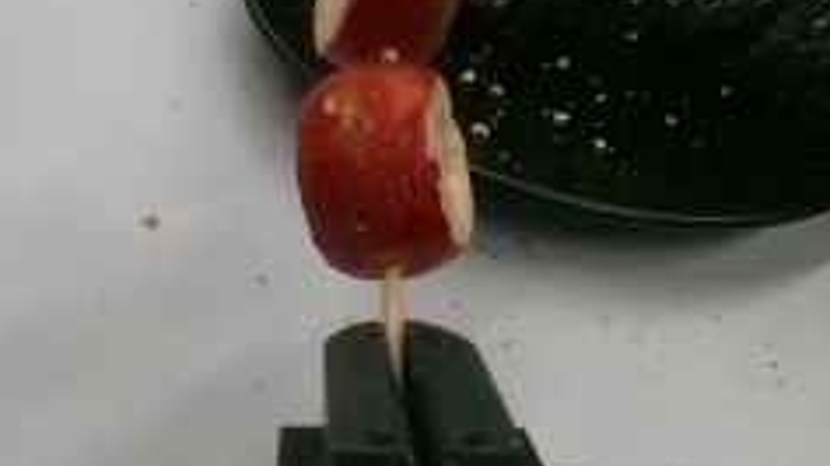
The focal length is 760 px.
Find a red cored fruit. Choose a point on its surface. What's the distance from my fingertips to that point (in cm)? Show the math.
Where the fingertips would meet: pixel (380, 394), depth: about 11.4 cm
Red cored fruit: pixel (379, 141), depth: about 8.5 cm
Forward = object depth - fingertip depth = 8.5 - 11.4 = -2.9 cm
Right of the fingertips: about -0.2 cm
Down from the fingertips: about -3.0 cm
Distance = sqrt(forward^2 + right^2 + down^2) = sqrt((-2.9)^2 + (-0.2)^2 + (-3.0)^2) = 4.2 cm
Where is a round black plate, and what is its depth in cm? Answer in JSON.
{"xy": [677, 89], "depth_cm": 23.8}
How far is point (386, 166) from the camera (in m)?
0.09
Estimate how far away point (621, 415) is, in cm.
16.8
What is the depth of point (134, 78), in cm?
22.3
